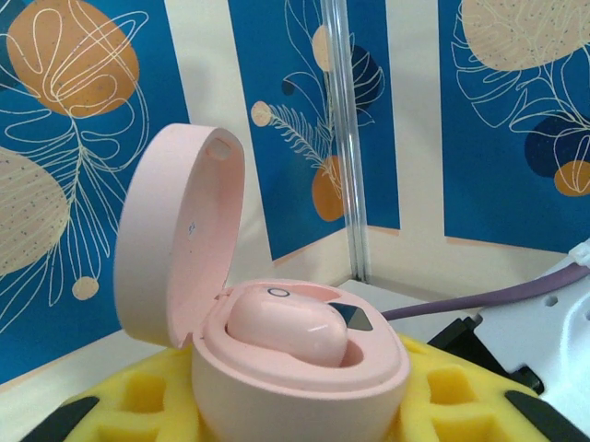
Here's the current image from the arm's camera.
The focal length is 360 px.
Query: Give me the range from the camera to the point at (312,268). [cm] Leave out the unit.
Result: 88.2
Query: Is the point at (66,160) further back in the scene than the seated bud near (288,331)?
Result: Yes.
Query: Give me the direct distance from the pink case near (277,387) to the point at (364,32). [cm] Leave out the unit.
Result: 88.0
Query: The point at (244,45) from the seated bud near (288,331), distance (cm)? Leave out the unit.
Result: 72.8
